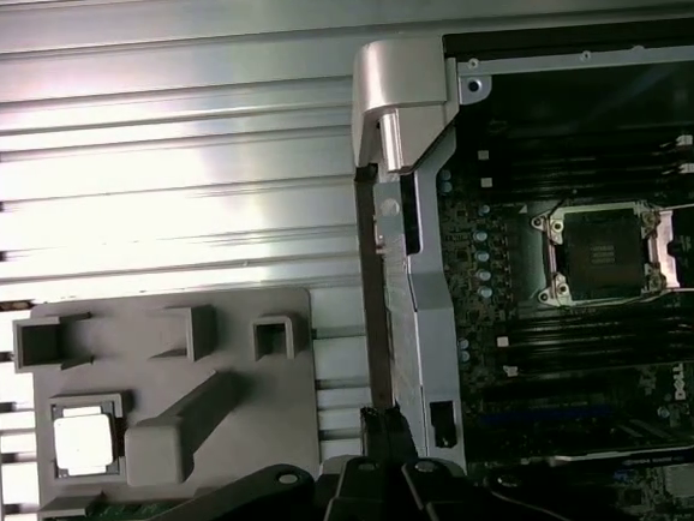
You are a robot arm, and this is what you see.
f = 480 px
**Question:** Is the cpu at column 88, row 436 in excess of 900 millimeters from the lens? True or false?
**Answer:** false

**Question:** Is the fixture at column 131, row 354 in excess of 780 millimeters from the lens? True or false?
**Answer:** false

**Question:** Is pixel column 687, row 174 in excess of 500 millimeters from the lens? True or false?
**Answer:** false

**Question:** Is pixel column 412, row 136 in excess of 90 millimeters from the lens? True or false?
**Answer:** true

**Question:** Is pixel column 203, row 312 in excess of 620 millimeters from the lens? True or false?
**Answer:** false

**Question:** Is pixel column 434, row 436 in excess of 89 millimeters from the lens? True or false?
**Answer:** true

